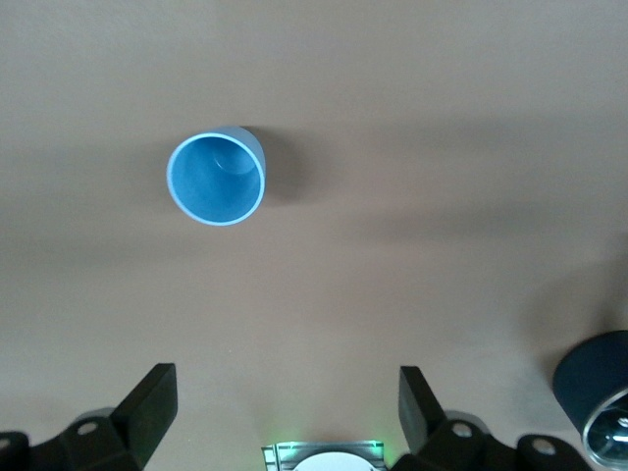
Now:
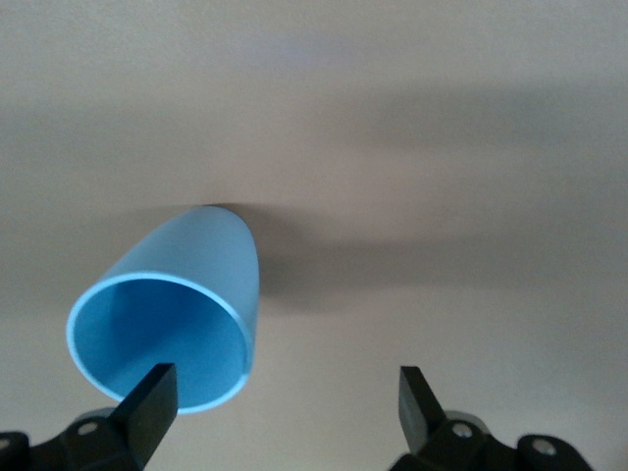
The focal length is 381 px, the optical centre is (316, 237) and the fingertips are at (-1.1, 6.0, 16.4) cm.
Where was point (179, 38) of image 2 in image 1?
[216, 24]
